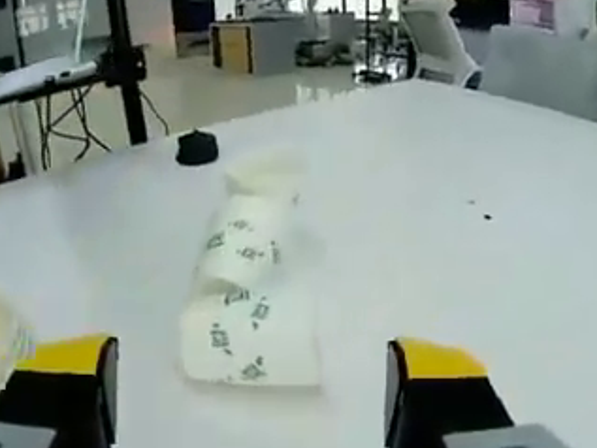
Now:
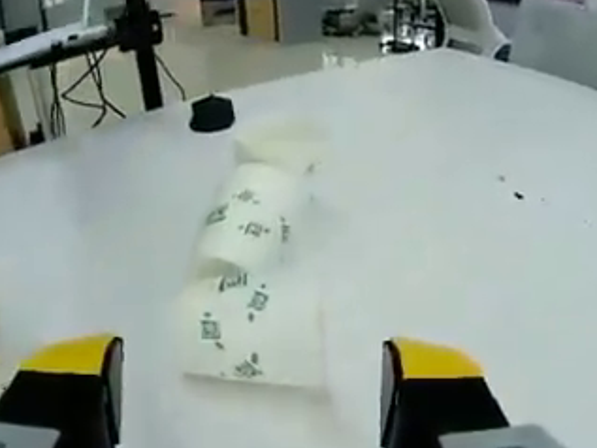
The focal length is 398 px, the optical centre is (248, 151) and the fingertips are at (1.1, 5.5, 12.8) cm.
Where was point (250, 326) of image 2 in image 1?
[254, 333]
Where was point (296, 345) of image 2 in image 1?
[296, 350]
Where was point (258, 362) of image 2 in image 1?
[263, 364]
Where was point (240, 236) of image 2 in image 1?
[238, 259]
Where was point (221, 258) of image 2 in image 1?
[223, 279]
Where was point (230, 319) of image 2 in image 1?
[236, 328]
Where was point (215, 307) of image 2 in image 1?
[222, 318]
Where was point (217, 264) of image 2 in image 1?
[220, 283]
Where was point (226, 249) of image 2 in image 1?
[227, 270]
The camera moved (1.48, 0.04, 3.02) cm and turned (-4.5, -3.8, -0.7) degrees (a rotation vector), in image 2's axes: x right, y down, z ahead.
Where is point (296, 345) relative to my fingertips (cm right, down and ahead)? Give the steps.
Match in image 1: (296, 350)
Lens distortion: too large to triangulate
Depth by eye ≈ 16.2 cm
Right of the camera ≈ 2.1 cm
Down from the camera ≈ 8.7 cm
Offset = (right, down, depth) - fingertips = (2.1, 8.7, 16.2) - (1.1, 5.5, 12.8) = (1.0, 3.2, 3.4) cm
Between the fingers? no
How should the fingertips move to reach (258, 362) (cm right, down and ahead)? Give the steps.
Match in image 1: (263, 364)
Lens distortion: too large to triangulate
Depth by eye ≈ 16.8 cm
Right of the camera ≈ 0.5 cm
Down from the camera ≈ 9.9 cm
Offset = (right, down, depth) - fingertips = (0.5, 9.9, 16.8) - (1.1, 5.5, 12.8) = (-0.6, 4.4, 4.0) cm
Between the fingers? no
